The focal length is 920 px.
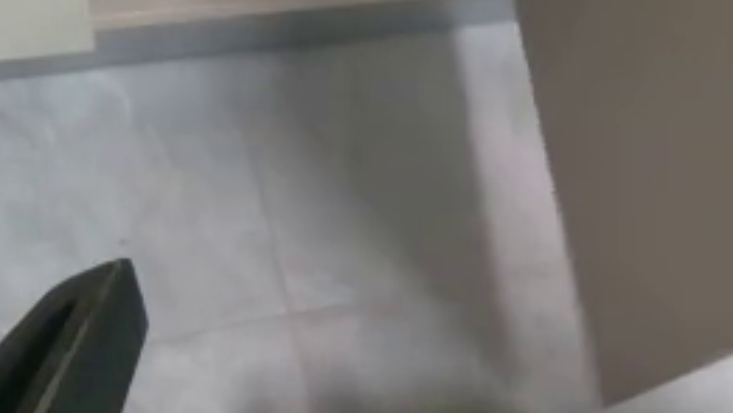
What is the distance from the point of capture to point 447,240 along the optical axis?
88.7 centimetres

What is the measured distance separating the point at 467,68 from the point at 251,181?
25.7cm

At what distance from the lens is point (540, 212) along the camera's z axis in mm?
920

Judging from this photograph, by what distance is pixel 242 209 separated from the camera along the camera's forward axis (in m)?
0.853

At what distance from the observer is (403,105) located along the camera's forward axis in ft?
3.039

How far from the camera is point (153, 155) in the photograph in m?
0.850

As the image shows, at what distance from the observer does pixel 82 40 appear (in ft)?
2.247

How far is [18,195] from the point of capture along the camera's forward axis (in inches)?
31.94

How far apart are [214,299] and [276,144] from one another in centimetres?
16.3

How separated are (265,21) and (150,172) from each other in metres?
0.170

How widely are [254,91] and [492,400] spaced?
0.369 meters

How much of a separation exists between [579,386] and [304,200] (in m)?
0.317

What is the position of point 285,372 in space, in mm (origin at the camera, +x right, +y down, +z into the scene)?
(-73, 148, 800)

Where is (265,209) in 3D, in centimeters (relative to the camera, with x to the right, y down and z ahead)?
(-9.4, 0.5, 85.8)

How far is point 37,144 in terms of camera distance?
32.62 inches

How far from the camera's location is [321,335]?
82.2 cm

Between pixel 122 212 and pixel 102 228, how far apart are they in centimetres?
2.3

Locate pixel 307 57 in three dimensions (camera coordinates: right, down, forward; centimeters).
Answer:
(-5.7, -14.0, 90.9)
